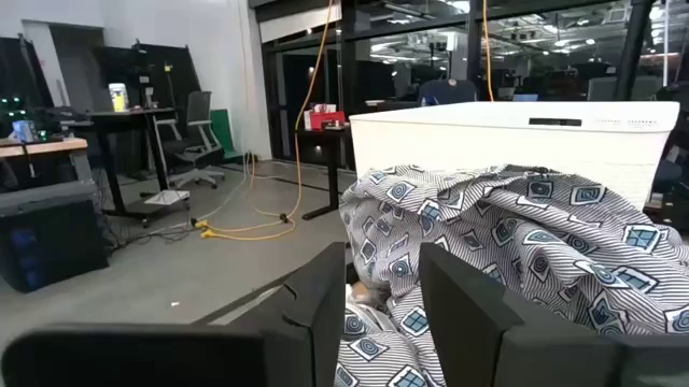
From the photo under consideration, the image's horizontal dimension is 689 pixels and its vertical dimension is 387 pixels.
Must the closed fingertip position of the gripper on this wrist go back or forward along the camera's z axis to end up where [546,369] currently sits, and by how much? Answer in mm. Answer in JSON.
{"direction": "back", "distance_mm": 61}

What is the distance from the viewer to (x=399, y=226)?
0.791 ft

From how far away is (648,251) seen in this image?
17.1cm

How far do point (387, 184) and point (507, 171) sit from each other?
7.9cm

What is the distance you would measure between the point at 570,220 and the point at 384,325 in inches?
4.75

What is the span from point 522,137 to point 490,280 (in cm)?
23.7

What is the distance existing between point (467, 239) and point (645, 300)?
8.8cm

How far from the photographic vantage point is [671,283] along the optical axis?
0.15 m

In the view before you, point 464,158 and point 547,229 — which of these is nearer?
point 547,229

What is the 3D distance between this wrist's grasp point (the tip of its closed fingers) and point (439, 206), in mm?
121

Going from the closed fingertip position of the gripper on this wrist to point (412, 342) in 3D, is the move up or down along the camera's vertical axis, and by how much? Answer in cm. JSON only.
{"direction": "down", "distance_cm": 6.4}

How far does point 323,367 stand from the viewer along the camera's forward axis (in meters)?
0.07

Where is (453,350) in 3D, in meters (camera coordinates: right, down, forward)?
(0.024, 0.035, 0.079)

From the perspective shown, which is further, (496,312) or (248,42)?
(248,42)

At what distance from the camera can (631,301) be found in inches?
5.95

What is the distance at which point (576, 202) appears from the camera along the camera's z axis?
0.20 m

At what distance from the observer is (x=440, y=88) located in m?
2.29

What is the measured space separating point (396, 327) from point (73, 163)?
5.831ft

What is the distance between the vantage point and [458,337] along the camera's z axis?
0.08 metres

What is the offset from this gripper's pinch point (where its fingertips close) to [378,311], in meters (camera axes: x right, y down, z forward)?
(0.010, 0.056, 0.118)

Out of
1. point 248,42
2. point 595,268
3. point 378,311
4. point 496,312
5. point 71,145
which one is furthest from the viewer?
point 248,42

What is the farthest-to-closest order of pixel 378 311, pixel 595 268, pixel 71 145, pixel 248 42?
pixel 248 42 → pixel 71 145 → pixel 378 311 → pixel 595 268

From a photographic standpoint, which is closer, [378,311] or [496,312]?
[496,312]

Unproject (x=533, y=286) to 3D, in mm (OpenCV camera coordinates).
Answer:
(99, 48, 184)

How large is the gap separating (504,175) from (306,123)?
80.23 inches

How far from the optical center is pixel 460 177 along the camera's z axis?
0.23 metres

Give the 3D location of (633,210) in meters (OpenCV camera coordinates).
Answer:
(0.151, 0.007, 0.183)
